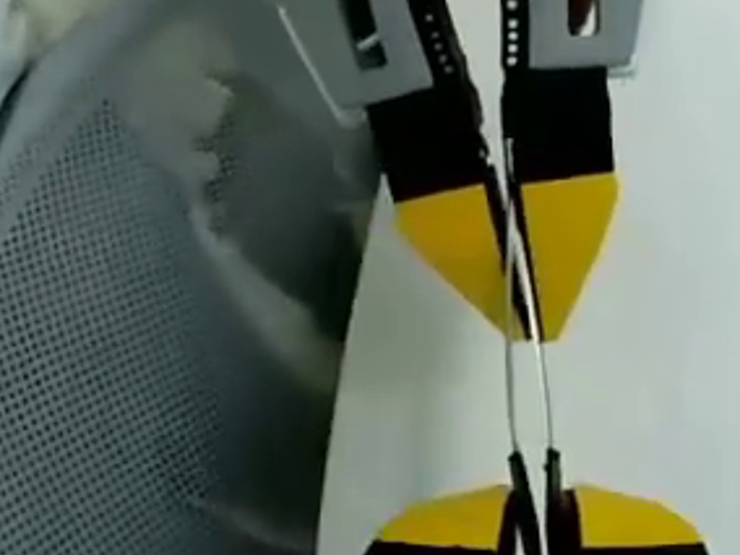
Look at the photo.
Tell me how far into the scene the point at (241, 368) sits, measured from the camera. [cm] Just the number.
24.8
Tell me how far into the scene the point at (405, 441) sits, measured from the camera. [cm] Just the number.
21.2
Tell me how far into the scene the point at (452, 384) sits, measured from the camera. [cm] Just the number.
21.7
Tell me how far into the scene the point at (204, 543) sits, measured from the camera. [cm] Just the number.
21.9
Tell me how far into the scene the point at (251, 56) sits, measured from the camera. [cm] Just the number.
25.4
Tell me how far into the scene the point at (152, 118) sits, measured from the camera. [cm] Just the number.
22.3
